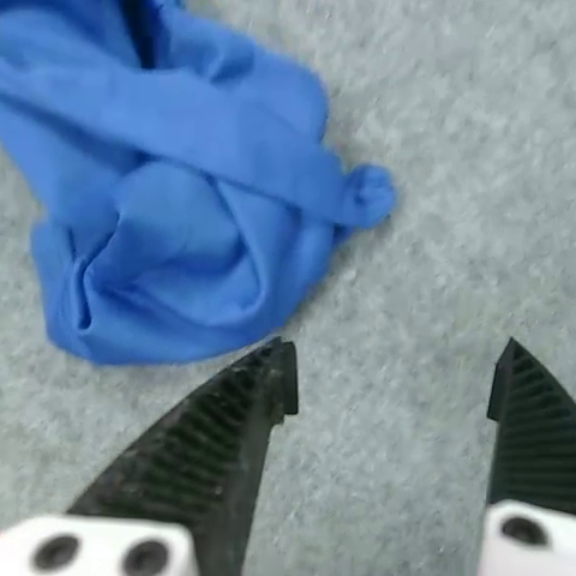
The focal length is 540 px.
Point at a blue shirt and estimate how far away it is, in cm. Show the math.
Position in the image: (186, 216)
Opposite edges: (36, 196), (325, 93)
Apparent size = √((325 − 36)² + (196 − 93)²) = 307 px
True size ≈ 13.1 cm
Distance = focal length × true size ÷ apparent size = 540 × 13.1 ÷ 307 = 23.0 cm
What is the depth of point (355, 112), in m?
0.272
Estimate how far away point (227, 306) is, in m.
0.231
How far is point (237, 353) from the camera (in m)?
0.259
